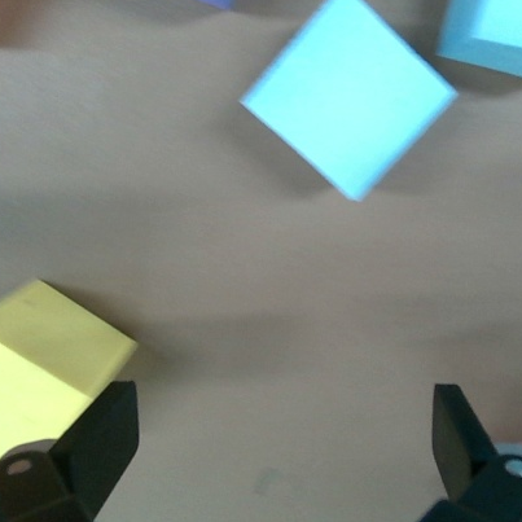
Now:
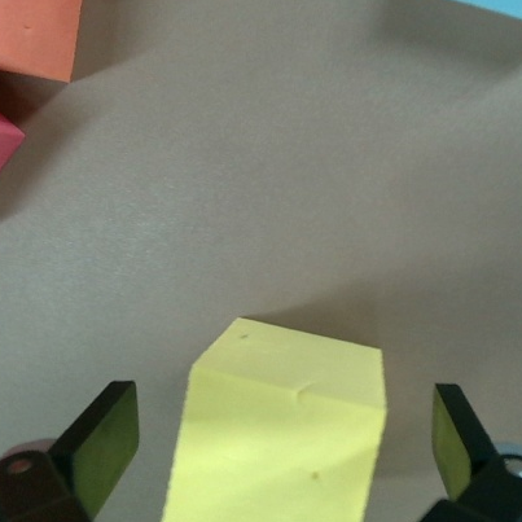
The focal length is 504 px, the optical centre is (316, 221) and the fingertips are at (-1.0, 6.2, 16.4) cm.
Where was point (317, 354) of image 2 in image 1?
[77, 333]
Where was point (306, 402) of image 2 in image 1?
[37, 373]
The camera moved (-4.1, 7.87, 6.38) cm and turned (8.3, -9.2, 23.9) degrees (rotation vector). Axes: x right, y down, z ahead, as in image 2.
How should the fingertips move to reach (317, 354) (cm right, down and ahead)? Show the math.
Same point in image 1: (77, 333)
Lens distortion: small
Corrected for the turn = (77, 333) rotated by (-8.3, 9.2, -23.9) degrees = (237, 475)
Disparity in y = 475 - 354 = 121 px
Pixels from centre = 475 - 221 = 254 px
Depth = (focal length × move down - pixels from centre × move ahead) / disparity = (504 × 7.87 - 254 × 6.38) / 121 = (3966.48 - 1620.52) / 121 = 2345.96 / 121 = 19.4 cm
Right of the camera = (x - centre x) × depth / focal length = (317 - 316) × 19.4 / 504 = 0.0 cm
Down from the camera = (y - centre y) × depth / focal length = (354 - 221) × 19.4 / 504 = 5.1 cm
Offset = (right, down, depth) - fingertips = (0.0, 5.1, 19.4) - (-1.0, 6.2, 16.4) = (1.0, -1.1, 3.0) cm
Is that point where the fingertips would close? no
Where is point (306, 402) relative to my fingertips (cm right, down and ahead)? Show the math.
Same point in image 1: (37, 373)
Lens distortion: small
Corrected for the turn = (37, 373) rotated by (-8.3, 9.2, -23.9) degrees = (216, 529)
Disparity in y = 529 - 402 = 127 px
Pixels from centre = 529 - 221 = 308 px
Depth = (focal length × move down - pixels from centre × move ahead) / disparity = (504 × 7.87 - 308 × 6.38) / 127 = (3966.48 - 1965.04) / 127 = 2001.44 / 127 = 15.8 cm
Right of the camera = (x - centre x) × depth / focal length = (306 - 316) × 15.8 / 504 = -0.3 cm
Down from the camera = (y - centre y) × depth / focal length = (402 - 221) × 15.8 / 504 = 5.7 cm
Offset = (right, down, depth) - fingertips = (-0.3, 5.7, 15.8) - (-1.0, 6.2, 16.4) = (0.7, -0.5, -0.6) cm
Is that point where the fingertips would close? yes
